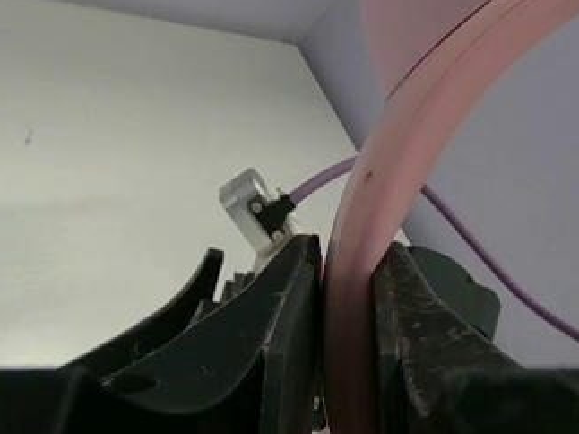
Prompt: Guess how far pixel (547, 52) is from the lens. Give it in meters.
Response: 0.77 m

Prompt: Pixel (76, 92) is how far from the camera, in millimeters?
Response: 704 mm

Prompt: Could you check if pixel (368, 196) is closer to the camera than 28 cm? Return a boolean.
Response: true

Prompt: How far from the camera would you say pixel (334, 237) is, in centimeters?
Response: 13 cm

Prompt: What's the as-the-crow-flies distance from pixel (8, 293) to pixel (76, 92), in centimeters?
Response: 24 cm

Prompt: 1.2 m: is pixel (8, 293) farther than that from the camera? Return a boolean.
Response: false

